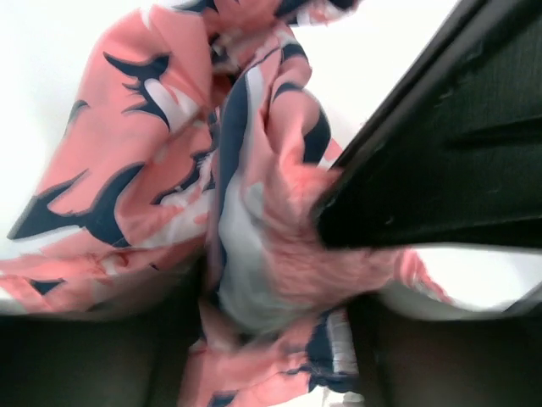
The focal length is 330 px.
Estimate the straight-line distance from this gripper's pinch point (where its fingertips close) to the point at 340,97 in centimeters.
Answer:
26.6

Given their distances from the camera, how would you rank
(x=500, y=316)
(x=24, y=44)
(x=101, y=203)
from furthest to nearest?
(x=24, y=44)
(x=101, y=203)
(x=500, y=316)

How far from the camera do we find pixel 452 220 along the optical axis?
0.066 m

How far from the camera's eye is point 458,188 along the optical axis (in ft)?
0.205

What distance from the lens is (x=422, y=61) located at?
0.198 ft

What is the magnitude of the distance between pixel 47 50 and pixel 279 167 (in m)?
0.284

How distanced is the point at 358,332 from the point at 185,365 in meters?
0.051

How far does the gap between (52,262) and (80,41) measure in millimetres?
210

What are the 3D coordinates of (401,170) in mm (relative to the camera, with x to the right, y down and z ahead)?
(26, -6, 64)

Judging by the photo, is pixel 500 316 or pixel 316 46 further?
pixel 316 46

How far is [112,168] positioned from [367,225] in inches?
6.03

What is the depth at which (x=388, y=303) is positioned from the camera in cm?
7.7

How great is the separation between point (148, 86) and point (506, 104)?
0.600ft

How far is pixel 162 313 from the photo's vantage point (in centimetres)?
7.7

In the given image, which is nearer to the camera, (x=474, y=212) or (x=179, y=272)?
(x=474, y=212)

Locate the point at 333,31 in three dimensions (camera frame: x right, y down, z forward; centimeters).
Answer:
(8.0, -20.6, 39.8)

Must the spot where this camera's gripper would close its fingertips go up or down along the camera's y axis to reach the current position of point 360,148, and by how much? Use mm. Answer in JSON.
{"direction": "up", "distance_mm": 29}

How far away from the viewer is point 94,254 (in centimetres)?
16.5

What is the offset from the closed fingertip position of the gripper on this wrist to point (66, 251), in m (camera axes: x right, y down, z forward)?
(-0.098, 0.007, 0.015)

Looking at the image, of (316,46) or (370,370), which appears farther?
(316,46)

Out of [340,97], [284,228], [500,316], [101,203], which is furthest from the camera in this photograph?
[340,97]

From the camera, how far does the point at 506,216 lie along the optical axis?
2.45 inches

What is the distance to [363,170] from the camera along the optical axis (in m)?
0.066

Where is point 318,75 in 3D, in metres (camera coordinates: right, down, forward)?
(0.057, -0.141, 0.365)

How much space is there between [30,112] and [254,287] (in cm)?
26.1

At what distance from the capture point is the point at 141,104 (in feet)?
0.625

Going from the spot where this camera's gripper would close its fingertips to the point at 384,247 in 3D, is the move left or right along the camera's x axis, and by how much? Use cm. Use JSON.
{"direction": "right", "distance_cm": 2.8}
